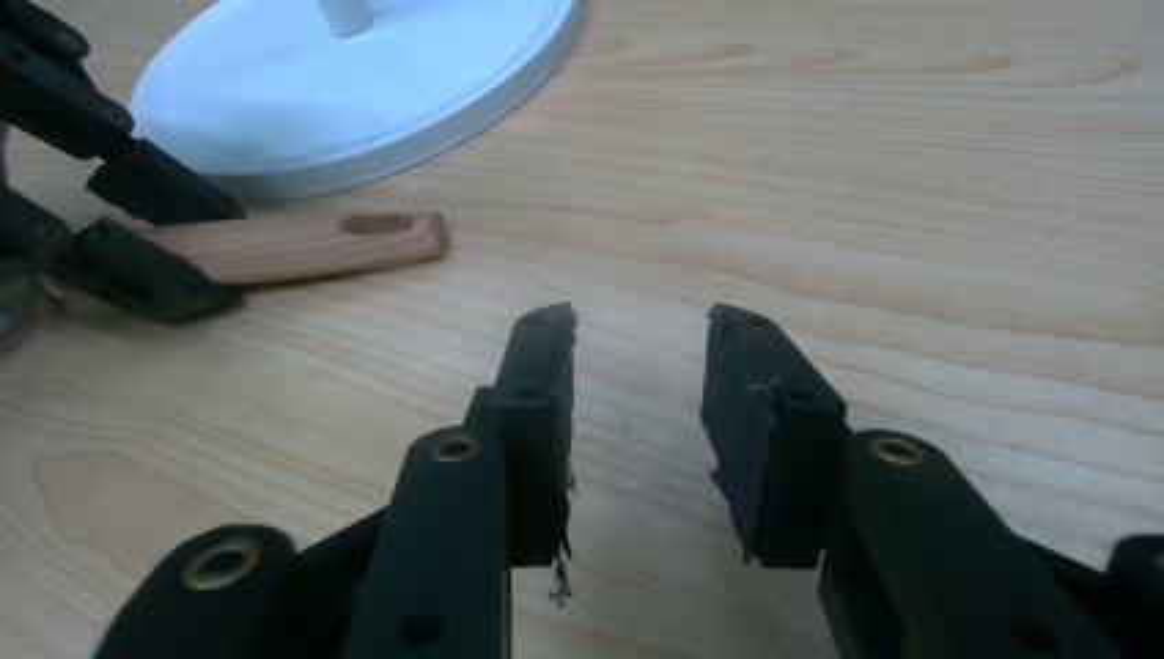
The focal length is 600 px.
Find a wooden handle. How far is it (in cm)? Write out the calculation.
Location: (275, 248)
Opposite edges: (182, 257), (444, 233)
Span in the image = √((444 − 182)² + (257 − 233)²) = 263 px
Actual span ≈ 8.0 cm
Depth = focal length × actual span ÷ span in the image = 600 × 8.0 ÷ 263 = 18.3 cm
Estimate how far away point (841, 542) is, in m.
0.069
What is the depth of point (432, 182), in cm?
21.2
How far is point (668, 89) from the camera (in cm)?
21.9
